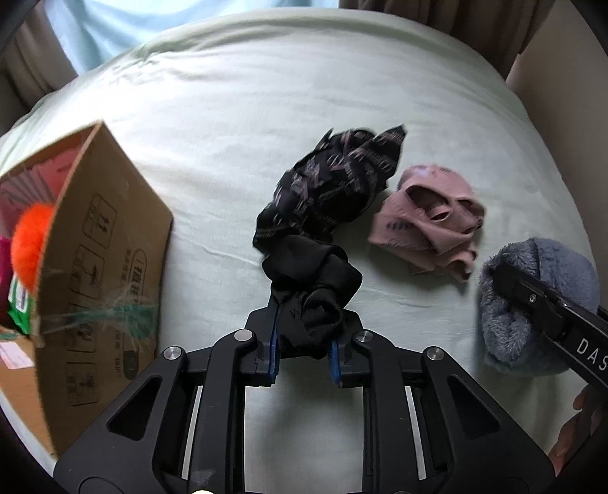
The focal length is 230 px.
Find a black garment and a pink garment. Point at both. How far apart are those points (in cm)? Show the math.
Black garment: pixel (313, 276), depth ≈ 8.9 cm
Pink garment: pixel (427, 222), depth ≈ 10.3 cm
Offset in the image plane ≈ 6.1 cm
Depth offset = 10.3 − 8.9 = 1.4 cm
Total distance = √(offset in the image plane² + depth offset²) = √(6.1² + 1.4²) = 6.3 cm
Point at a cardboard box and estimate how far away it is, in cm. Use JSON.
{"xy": [114, 203], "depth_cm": 8.7}
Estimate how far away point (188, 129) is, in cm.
17.7
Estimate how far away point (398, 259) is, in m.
0.13
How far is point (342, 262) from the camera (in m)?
0.09
